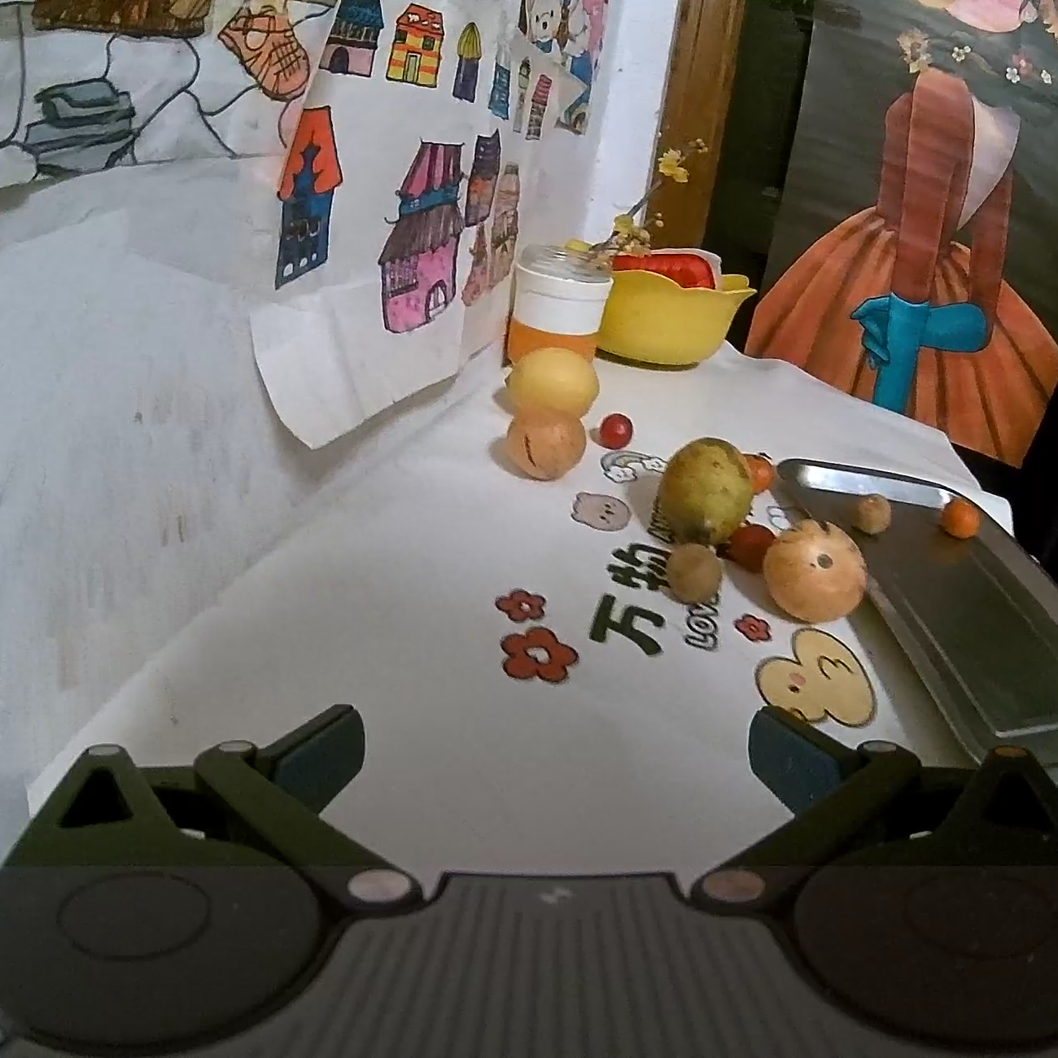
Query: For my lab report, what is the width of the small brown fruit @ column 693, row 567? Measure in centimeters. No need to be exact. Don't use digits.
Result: Three centimetres
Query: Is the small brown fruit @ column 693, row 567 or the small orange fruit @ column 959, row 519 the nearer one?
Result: The small brown fruit
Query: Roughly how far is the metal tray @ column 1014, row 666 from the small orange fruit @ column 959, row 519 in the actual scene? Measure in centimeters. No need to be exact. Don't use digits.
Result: Fifteen centimetres
